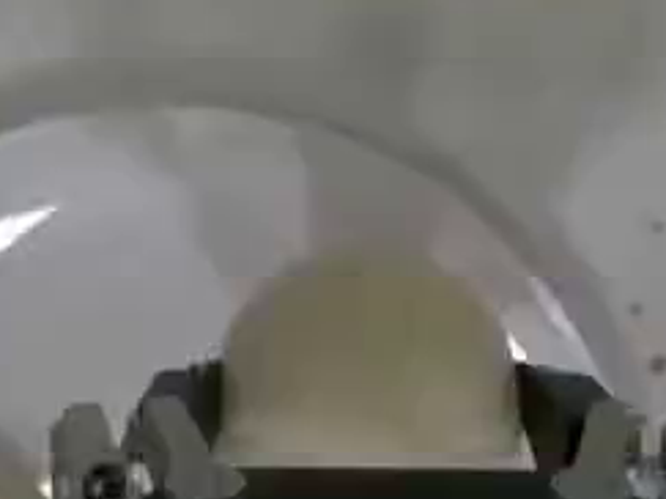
distance from camera to the surface at column 426, row 119?
A) 19.5 inches
B) 13.0 inches
Answer:
B) 13.0 inches
Estimate the distance that separates the surface at column 94, row 278 and the surface at column 426, row 119.
A) 10.5 inches
B) 5.1 inches
C) 2.5 inches
D) 1.2 inches
Answer:
B) 5.1 inches
Give the depth of the surface at column 565, row 291 relative to the camera.
A) 13.2 inches
B) 3.2 inches
C) 1.6 inches
D) 6.5 inches
Answer:
A) 13.2 inches
